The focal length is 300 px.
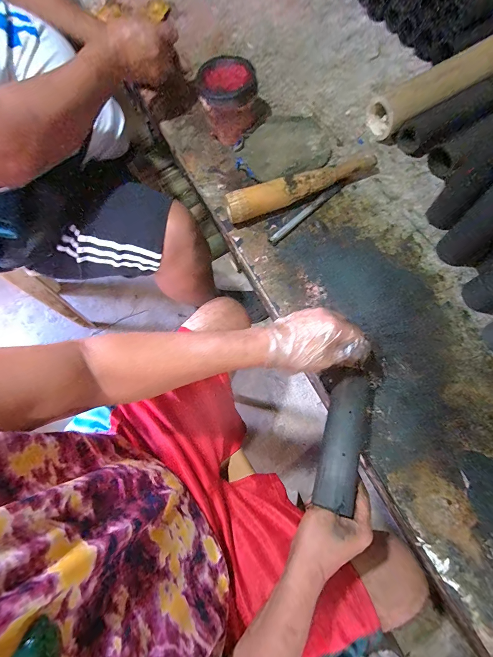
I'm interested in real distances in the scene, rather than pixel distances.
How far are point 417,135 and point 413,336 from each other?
387 millimetres

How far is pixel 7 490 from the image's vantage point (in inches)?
7.75

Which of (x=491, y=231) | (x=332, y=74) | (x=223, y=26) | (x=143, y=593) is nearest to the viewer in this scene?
(x=143, y=593)

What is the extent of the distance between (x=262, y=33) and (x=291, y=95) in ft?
0.77

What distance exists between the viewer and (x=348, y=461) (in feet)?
1.19

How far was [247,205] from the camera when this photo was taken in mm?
497

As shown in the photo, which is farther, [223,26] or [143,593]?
[223,26]

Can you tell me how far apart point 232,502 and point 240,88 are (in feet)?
2.36

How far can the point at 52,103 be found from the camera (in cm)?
40.0

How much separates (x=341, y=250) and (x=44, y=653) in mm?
543

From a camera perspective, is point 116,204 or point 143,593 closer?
point 143,593

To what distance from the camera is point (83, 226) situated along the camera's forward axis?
0.56 metres

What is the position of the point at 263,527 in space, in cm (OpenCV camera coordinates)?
(2.6, 31.0, 45.9)

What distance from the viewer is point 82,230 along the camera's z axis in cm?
55.7

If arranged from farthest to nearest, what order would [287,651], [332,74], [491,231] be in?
[332,74], [491,231], [287,651]

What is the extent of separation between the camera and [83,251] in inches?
22.37

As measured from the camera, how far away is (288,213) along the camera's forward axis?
531mm

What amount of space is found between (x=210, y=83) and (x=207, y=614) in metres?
0.77

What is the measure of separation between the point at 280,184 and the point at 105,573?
537 millimetres

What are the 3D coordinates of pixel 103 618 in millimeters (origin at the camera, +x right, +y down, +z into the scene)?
(-103, 210, 213)

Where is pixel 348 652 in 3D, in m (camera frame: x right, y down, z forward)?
(0.138, 0.439, 0.400)

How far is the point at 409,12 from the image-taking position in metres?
0.64

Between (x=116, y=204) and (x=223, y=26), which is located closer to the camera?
(x=116, y=204)
